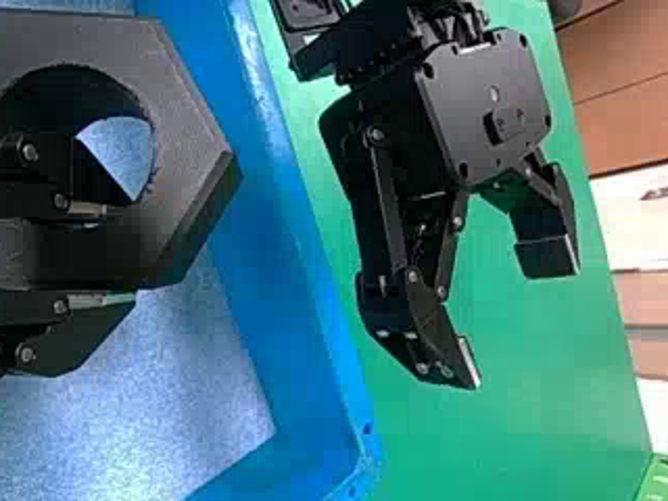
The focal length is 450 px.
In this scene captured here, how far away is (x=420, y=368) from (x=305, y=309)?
0.11m

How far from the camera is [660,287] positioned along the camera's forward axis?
1937mm

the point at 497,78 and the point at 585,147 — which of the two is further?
the point at 585,147

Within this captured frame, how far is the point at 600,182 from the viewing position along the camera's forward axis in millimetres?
2456

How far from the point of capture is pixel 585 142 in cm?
249.4

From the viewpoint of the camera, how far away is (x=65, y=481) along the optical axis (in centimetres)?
23.9

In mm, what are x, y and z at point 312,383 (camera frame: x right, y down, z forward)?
(-14, 84, 283)

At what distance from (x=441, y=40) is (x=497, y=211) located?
0.46m

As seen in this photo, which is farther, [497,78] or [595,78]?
[595,78]

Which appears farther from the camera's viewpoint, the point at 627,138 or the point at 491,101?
the point at 627,138

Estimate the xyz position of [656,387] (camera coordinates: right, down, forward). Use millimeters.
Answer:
(882, 375, 1252)

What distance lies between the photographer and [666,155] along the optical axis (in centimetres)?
222.3

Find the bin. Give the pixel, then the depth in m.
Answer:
[291, 251], 0.263 m

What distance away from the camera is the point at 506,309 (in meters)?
0.58

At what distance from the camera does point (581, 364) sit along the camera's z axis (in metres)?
0.71

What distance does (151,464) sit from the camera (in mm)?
269

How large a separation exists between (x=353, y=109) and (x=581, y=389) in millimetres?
699

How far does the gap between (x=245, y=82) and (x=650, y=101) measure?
103.08 inches

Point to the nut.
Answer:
[186, 134]
